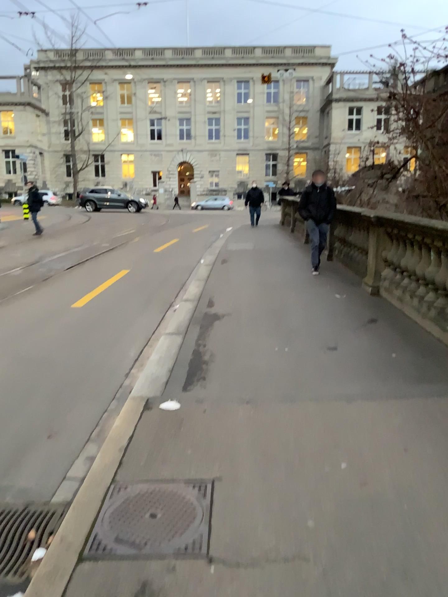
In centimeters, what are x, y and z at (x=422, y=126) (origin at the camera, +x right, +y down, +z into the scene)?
(175, -146, 433)

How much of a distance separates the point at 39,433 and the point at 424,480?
2.37m

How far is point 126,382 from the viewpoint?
4.09 metres

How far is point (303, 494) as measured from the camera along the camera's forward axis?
240cm

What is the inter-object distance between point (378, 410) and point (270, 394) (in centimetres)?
76

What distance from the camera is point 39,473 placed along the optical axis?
282cm

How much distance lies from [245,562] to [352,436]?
123cm

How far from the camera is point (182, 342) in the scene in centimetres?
477

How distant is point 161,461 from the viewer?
2.71 metres

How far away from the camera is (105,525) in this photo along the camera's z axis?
222 centimetres

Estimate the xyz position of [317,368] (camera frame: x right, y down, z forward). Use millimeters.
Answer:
(773, 628, 4047)

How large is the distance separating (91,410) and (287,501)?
1.78m

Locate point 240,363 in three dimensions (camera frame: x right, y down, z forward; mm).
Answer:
(147, 613, 4207)

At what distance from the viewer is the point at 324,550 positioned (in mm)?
2029

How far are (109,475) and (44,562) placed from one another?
0.56 m

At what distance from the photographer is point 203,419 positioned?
3223mm

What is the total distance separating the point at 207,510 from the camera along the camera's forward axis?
90.3 inches
